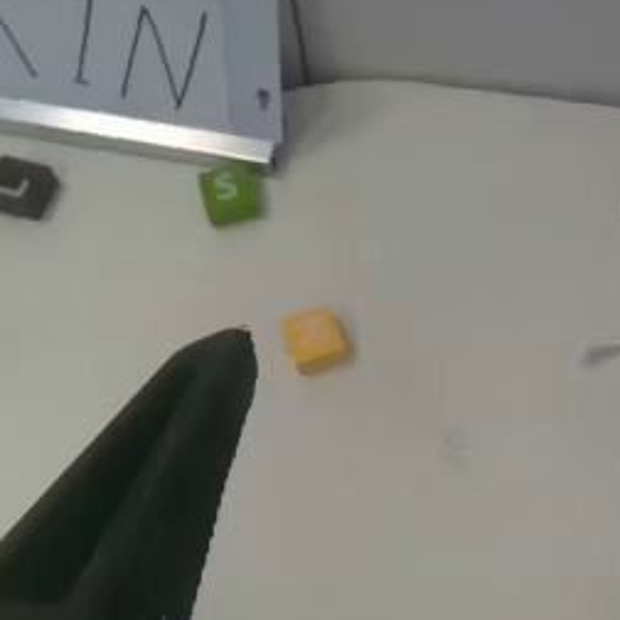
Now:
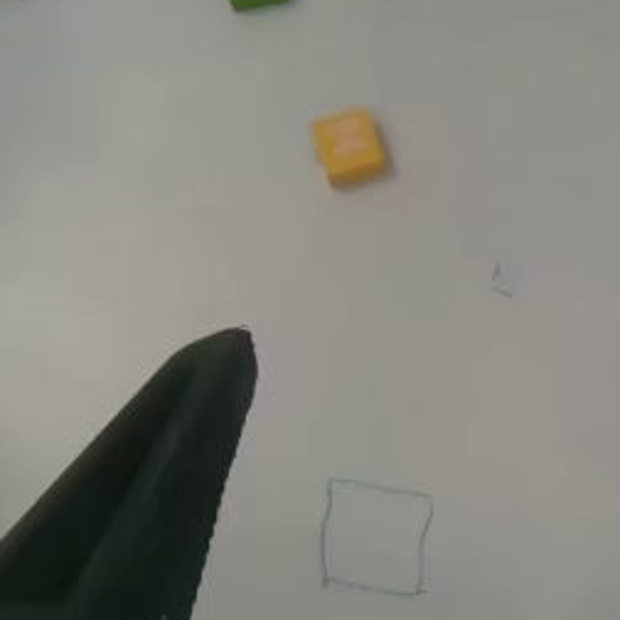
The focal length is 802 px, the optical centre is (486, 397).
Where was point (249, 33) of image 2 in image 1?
[226, 247]
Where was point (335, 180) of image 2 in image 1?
[303, 367]
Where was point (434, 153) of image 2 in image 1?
[391, 338]
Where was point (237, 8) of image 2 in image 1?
[216, 224]
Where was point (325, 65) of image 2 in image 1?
[293, 268]
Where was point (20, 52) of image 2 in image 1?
[25, 274]
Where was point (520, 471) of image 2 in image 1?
out of view
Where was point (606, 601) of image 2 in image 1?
out of view
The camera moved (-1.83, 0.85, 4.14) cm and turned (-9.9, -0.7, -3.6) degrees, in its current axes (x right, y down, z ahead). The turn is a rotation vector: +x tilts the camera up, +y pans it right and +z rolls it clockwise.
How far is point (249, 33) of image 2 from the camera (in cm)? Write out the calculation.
Match in image 1: (226, 247)
Lens distortion: small
Corrected for the turn = (226, 247) rotated by (9.9, 0.7, 3.6) degrees = (239, 81)
Parallax in y = 81 - 33 = 48 px
Pixels from centre = 81 - 397 = -316 px
Depth = (focal length * move down - pixels from centre * move ahead) / parallax = (802 * 0.85 - (-316) * 4.14) / 48 = (681.7 - (-1308.24)) / 48 = 1989.94 / 48 = 41.5 cm
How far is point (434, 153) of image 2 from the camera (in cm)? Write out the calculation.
Match in image 1: (391, 338)
Lens distortion: small
Corrected for the turn = (391, 338) rotated by (9.9, 0.7, 3.6) degrees = (407, 190)
Parallax in y = 190 - 153 = 37 px
Pixels from centre = 190 - 397 = -207 px
Depth = (focal length * move down - pixels from centre * move ahead) / parallax = (802 * 0.85 - (-207) * 4.14) / 37 = (681.7 - (-856.98)) / 37 = 1538.68 / 37 = 41.6 cm
